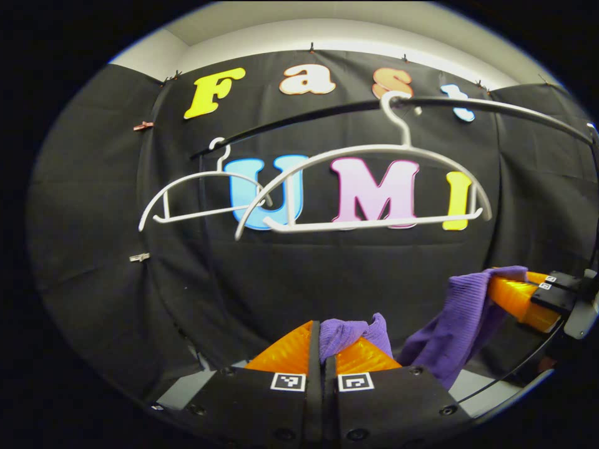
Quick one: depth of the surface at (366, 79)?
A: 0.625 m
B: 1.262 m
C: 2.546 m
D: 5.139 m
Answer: A
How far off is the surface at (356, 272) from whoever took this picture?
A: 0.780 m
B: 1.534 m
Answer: A
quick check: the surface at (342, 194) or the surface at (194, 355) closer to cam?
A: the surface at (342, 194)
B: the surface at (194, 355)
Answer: A
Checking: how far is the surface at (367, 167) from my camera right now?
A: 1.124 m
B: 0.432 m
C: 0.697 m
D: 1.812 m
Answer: C
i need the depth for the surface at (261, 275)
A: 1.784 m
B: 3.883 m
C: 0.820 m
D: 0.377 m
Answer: C
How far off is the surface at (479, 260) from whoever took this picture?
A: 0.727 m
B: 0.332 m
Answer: A
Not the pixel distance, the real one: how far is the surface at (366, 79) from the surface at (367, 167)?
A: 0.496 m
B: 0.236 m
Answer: A
